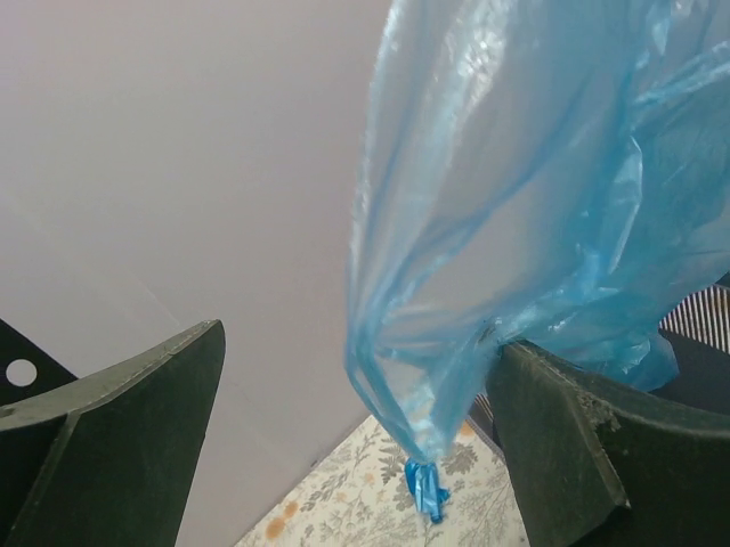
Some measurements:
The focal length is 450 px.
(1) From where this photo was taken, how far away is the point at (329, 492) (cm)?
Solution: Close to 78.8 centimeters.
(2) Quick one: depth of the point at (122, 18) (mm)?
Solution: 573 millimeters, roughly.
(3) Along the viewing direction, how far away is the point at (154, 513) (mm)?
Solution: It's 99 millimeters away.
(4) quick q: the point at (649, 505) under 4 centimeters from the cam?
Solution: No
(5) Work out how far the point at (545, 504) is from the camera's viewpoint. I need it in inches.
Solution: Estimated at 3.9 inches.
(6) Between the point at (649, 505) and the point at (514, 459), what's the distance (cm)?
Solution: Best guess: 5.3 centimeters.
